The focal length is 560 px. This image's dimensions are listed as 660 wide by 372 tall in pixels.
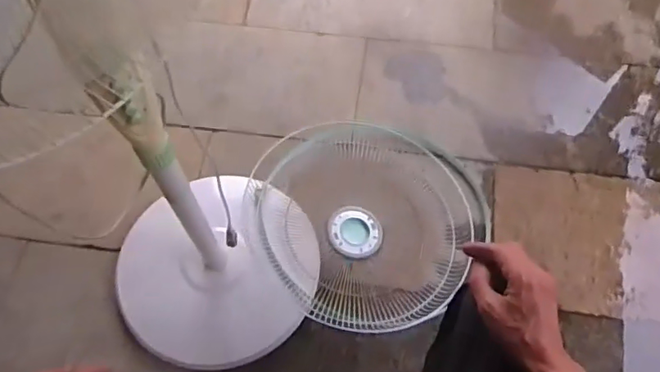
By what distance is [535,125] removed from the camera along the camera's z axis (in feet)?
4.097

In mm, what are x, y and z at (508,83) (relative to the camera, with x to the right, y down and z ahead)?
(418, -239, 1311)

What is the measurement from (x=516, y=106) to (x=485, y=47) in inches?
7.05

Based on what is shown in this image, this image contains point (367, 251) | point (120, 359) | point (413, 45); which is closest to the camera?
point (120, 359)

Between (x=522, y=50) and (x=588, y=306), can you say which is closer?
(x=588, y=306)

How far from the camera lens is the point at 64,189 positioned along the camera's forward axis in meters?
1.114

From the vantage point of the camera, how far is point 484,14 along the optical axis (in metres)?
1.405

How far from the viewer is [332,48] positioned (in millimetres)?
1350

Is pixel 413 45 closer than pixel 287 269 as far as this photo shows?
No

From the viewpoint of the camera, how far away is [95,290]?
105.7 centimetres

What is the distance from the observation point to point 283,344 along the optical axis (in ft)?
3.226

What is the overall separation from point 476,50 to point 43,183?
3.277ft

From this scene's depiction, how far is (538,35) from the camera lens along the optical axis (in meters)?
1.382

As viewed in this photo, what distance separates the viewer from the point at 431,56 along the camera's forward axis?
1326mm

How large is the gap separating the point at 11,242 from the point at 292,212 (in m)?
0.546

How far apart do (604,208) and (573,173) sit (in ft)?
0.315

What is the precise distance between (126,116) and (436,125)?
791 mm

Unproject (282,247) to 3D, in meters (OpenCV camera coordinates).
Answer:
(-0.087, 0.114, 1.033)

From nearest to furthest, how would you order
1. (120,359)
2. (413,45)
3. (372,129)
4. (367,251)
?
(120,359)
(367,251)
(372,129)
(413,45)

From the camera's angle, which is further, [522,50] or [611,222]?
[522,50]

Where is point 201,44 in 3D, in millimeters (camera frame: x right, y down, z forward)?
(-313, -343, 1357)

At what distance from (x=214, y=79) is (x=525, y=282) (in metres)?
0.971

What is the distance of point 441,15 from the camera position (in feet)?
4.549
